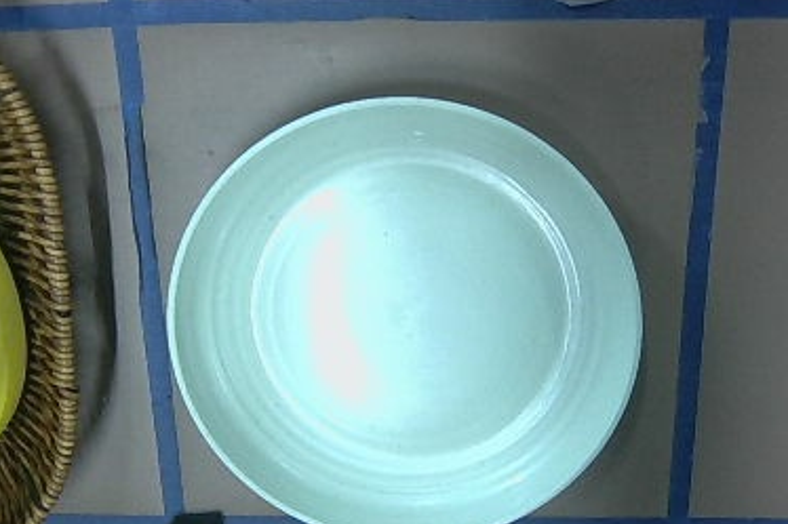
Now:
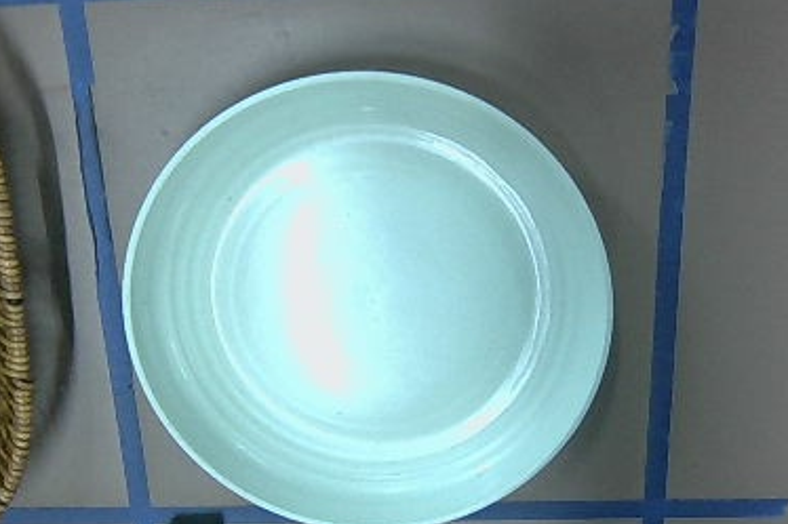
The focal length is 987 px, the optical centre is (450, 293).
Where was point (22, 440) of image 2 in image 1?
[65, 448]
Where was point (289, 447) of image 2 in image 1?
[323, 459]
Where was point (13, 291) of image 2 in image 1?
[63, 303]
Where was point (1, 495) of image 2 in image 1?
[43, 501]
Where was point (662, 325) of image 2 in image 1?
[688, 346]
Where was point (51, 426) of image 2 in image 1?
[92, 435]
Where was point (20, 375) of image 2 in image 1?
[66, 385]
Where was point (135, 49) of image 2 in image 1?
[185, 72]
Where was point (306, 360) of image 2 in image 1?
[341, 375]
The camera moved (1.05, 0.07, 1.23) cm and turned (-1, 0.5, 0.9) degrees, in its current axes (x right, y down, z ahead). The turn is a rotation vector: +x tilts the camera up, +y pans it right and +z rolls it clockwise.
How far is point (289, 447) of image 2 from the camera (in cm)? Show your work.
Match in image 1: (323, 459)
Lens distortion: small
Corrected for the turn = (323, 459) rotated by (1, -0.5, -0.9) degrees = (317, 444)
Disparity in x = 317 - 289 = 28 px
Pixels from centre = 317 - 450 = -133 px
Depth = (focal length * move right - pixels from centre * move ahead) / disparity = (987 * 1.05 - (-133) * 1.23) / 28 = (1036.35 - (-163.59)) / 28 = 1199.94 / 28 = 42.9 cm
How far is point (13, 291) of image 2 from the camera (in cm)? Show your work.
Match in image 1: (63, 303)
Lens distortion: small
Corrected for the turn = (63, 303) rotated by (1, -0.5, -0.9) degrees = (53, 292)
Disparity in x = 53 - 13 = 40 px
Pixels from centre = 53 - 450 = -397 px
Depth = (focal length * move right - pixels from centre * move ahead) / disparity = (987 * 1.05 - (-397) * 1.23) / 40 = (1036.35 - (-488.31)) / 40 = 1524.66 / 40 = 38.1 cm
